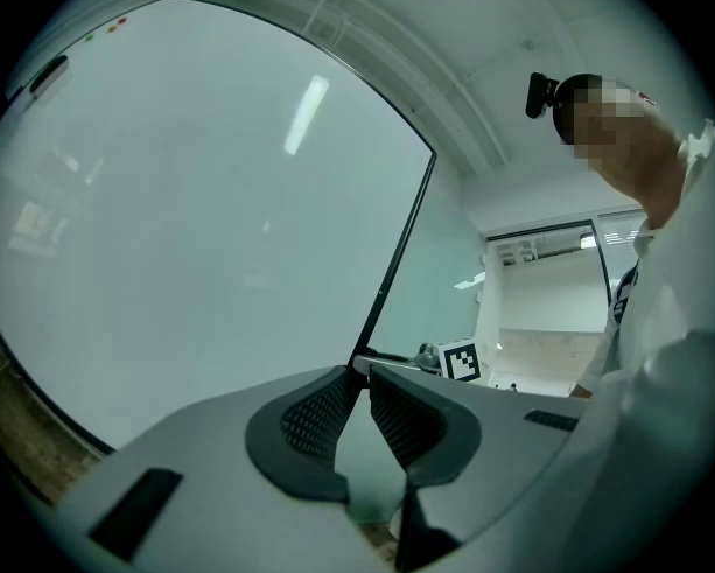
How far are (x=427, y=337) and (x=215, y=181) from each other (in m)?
0.953

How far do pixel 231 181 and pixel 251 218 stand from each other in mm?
60

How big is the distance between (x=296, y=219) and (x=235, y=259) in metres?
0.101

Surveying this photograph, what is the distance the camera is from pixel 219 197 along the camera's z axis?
175 mm

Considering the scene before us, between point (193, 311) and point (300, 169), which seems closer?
point (193, 311)

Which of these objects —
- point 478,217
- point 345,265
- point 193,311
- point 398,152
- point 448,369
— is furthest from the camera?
point 478,217

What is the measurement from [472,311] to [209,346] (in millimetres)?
1262

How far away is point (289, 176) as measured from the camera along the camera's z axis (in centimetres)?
22.7

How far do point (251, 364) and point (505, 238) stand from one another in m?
1.801

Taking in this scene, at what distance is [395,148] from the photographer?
1.141 feet

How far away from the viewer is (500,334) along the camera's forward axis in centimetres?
192.0

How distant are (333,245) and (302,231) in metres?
0.052

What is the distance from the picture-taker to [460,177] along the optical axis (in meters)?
1.623

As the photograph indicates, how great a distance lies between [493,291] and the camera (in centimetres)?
175.6

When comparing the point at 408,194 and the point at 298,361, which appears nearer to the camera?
the point at 298,361

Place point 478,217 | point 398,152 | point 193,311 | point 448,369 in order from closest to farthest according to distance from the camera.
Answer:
1. point 193,311
2. point 448,369
3. point 398,152
4. point 478,217

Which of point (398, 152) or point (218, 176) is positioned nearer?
point (218, 176)

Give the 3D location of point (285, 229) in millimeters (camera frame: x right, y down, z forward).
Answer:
(-100, -79, 227)

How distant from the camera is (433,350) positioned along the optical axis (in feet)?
0.853

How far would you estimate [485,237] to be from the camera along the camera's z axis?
1210mm

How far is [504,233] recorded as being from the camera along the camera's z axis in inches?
47.72

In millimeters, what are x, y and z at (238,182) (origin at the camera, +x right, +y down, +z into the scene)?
(-159, -138, 187)

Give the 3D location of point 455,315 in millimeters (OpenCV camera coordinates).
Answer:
(571, 173, 946)
